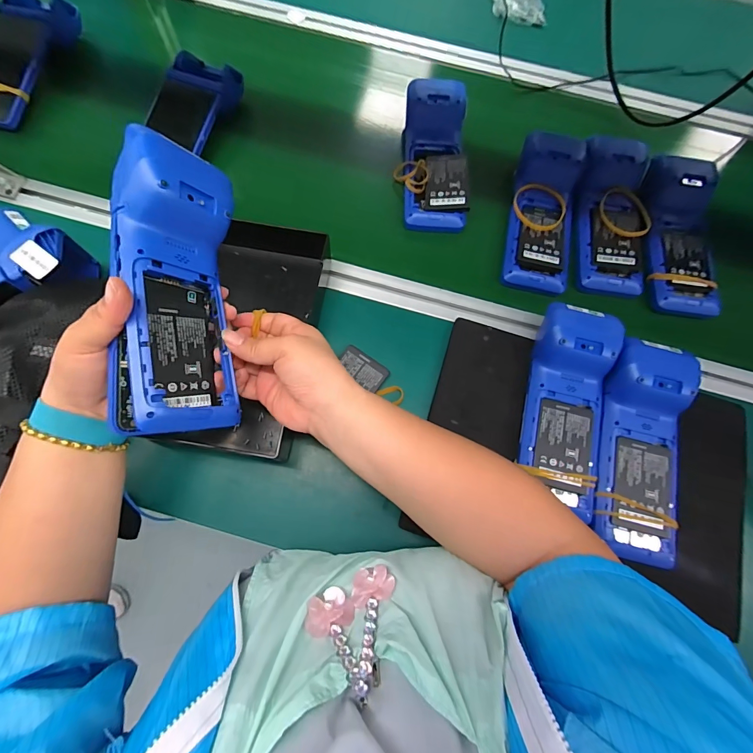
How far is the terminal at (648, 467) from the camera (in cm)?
38.0
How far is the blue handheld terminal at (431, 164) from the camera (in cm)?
50.8
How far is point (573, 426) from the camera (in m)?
0.371
